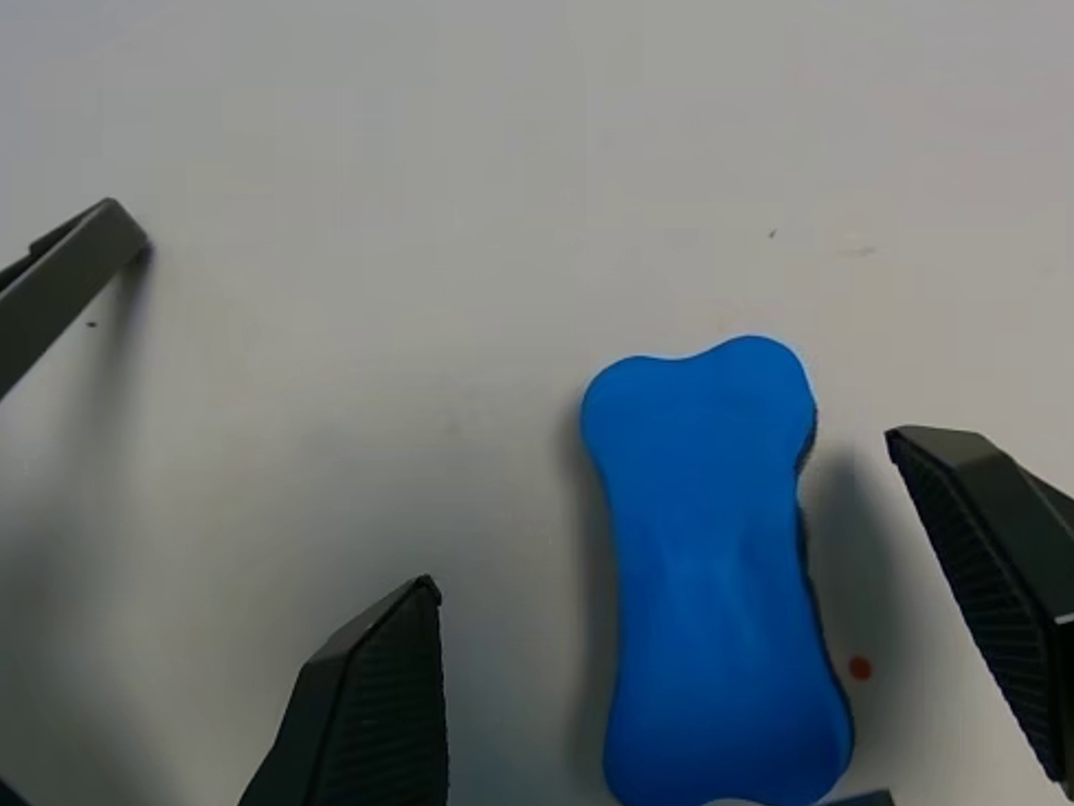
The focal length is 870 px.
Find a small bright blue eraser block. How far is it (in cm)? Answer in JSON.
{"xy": [728, 706], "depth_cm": 13.3}
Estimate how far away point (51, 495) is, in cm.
16.5
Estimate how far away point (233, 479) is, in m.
0.163
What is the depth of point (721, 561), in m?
0.137
